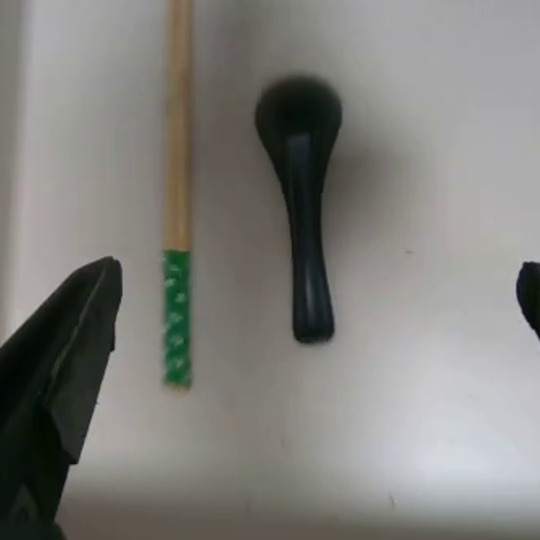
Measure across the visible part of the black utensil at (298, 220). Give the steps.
Actual size ≈ 14.4 cm
Endpoints: (298, 78), (298, 339)
Apparent size = 339 − 78 = 261 px
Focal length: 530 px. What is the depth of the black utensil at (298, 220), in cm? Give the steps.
Distance = focal length × actual size ÷ apparent size = 530 × 14.4 ÷ 261 = 29.2 cm
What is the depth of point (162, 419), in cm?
29.7
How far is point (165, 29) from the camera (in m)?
0.295
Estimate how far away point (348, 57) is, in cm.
28.9
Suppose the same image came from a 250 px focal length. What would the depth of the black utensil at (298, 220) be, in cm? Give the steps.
Distance = focal length × actual size ÷ apparent size = 250 × 14.4 ÷ 261 = 13.8 cm
